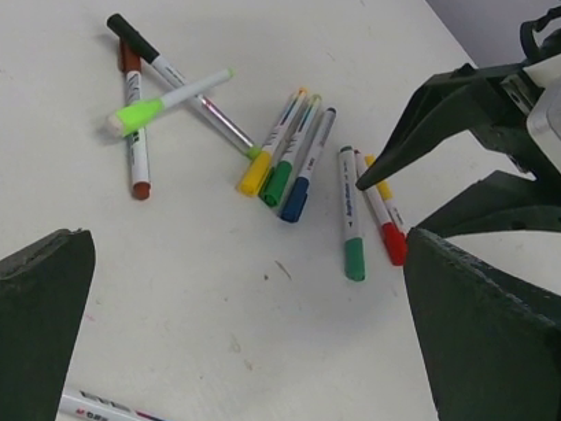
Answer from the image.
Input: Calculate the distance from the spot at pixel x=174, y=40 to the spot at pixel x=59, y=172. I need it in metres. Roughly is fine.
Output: 0.17m
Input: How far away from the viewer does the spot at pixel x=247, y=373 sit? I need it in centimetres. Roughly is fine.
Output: 30cm
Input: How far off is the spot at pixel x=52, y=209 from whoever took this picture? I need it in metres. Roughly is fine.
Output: 0.29m
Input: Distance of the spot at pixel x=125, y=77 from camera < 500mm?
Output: yes
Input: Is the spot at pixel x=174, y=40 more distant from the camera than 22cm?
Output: yes
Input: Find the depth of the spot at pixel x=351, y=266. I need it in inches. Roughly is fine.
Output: 15in
